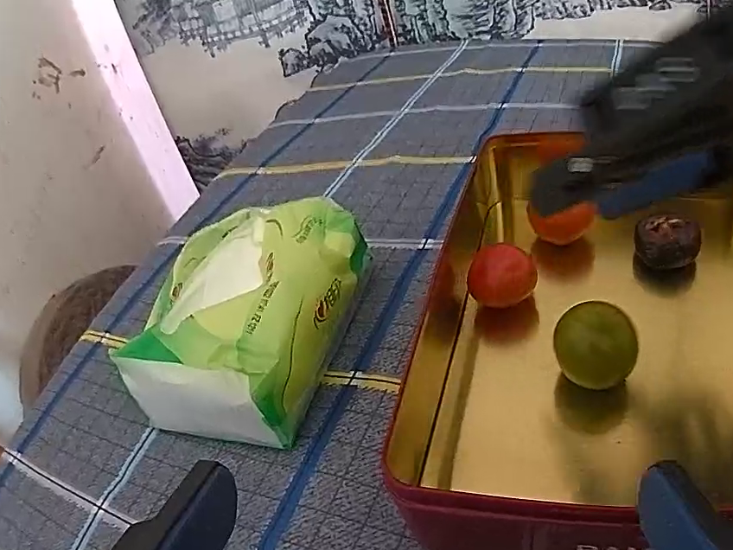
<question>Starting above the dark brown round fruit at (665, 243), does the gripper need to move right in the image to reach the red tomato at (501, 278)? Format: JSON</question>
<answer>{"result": "no"}</answer>
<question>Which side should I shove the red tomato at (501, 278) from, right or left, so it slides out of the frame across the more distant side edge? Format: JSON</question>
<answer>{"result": "right"}</answer>
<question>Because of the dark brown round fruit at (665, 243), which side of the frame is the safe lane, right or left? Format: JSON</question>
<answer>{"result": "left"}</answer>
